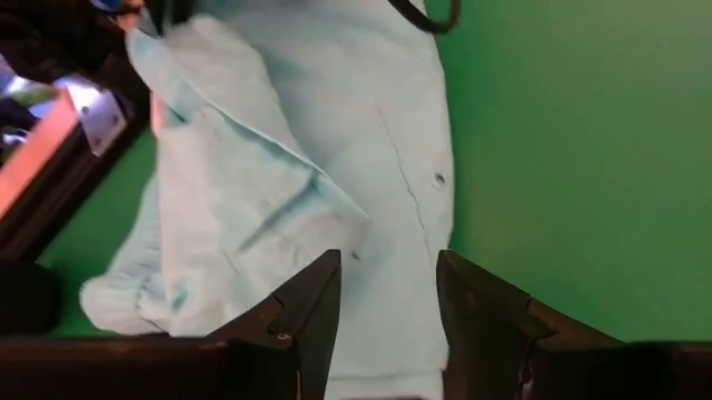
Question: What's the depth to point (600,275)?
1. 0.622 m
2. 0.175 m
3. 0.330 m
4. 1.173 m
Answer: 2

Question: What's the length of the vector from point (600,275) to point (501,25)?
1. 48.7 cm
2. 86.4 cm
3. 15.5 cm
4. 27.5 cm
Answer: 3

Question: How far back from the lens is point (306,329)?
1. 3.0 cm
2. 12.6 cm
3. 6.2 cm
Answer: 3

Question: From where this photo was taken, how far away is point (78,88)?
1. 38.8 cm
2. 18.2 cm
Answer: 1

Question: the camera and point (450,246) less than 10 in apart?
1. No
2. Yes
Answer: 2

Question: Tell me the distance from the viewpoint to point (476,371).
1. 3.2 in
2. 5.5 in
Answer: 1

